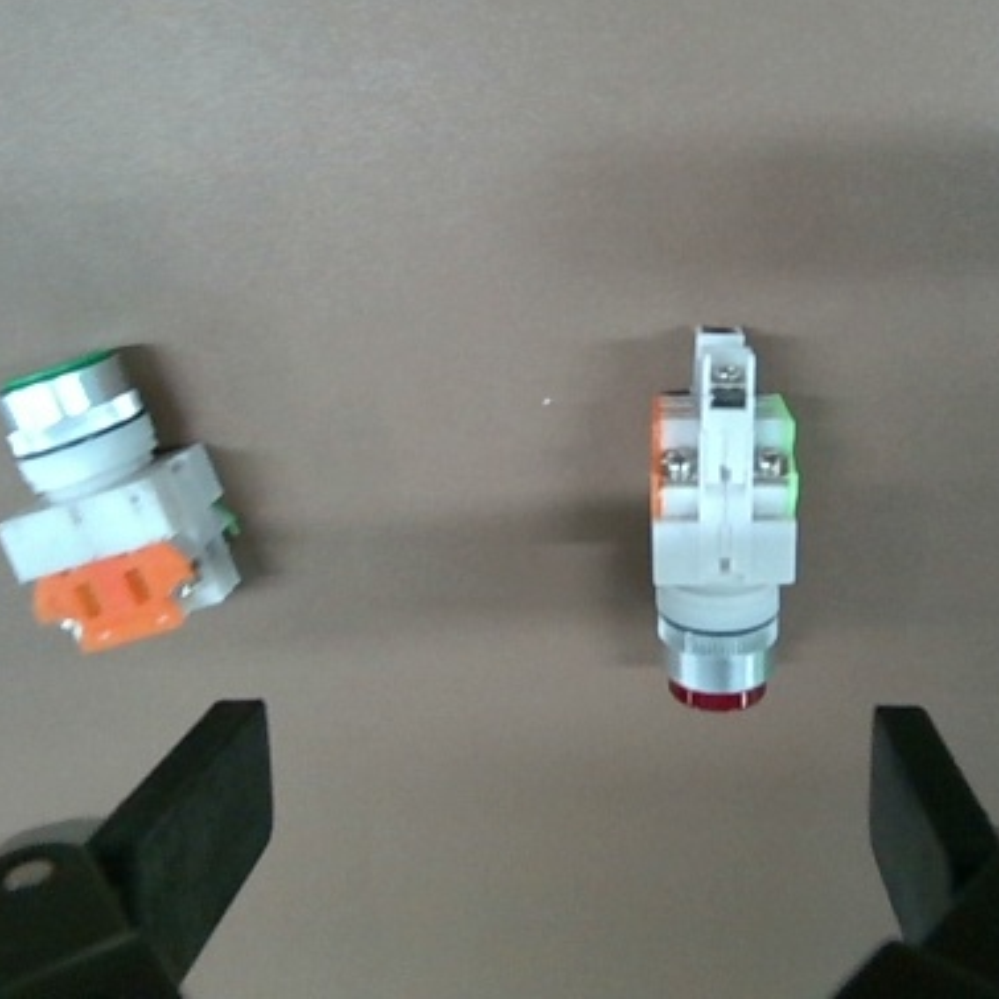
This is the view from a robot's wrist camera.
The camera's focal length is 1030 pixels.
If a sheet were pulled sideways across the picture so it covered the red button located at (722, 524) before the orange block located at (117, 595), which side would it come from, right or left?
right
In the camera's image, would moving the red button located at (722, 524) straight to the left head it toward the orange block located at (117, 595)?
yes
